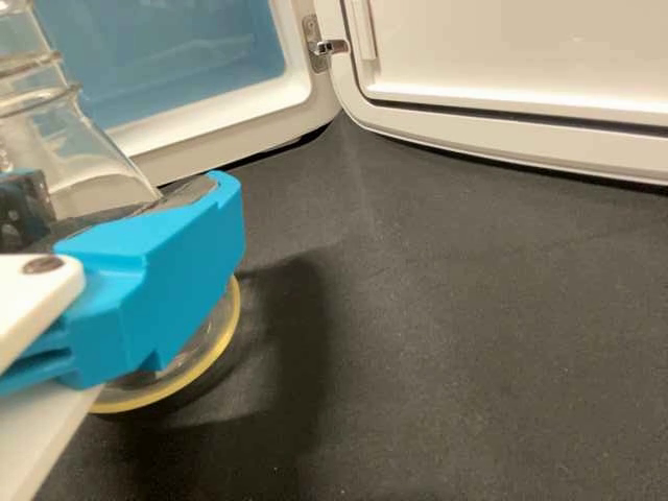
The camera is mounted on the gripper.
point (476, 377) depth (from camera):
14.8 centimetres
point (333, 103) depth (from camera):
35.0 centimetres
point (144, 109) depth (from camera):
39.8 centimetres
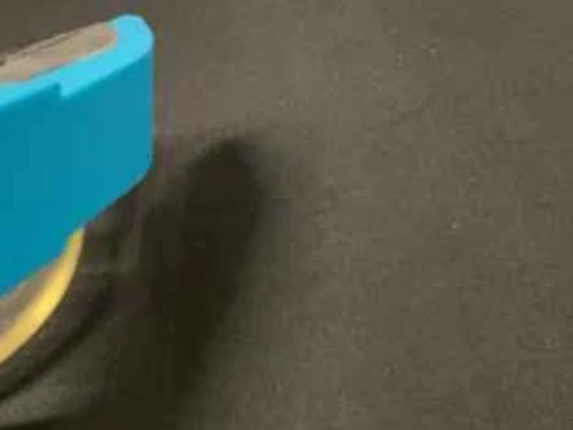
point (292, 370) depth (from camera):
15.1 centimetres
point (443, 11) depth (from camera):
24.1 centimetres
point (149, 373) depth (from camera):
15.4 centimetres
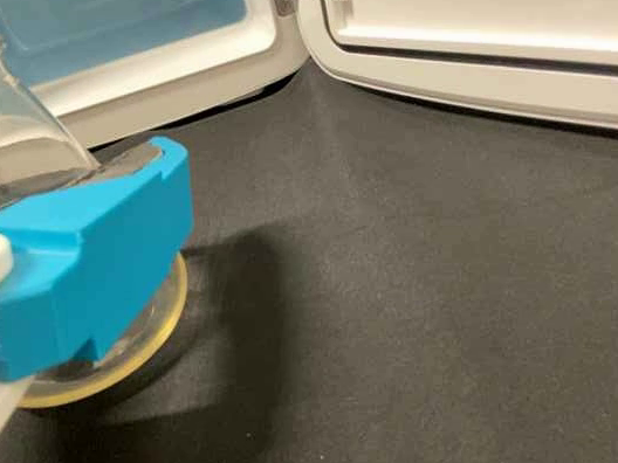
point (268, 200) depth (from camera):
24.7 centimetres
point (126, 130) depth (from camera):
34.6 centimetres
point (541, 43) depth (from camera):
22.7 centimetres
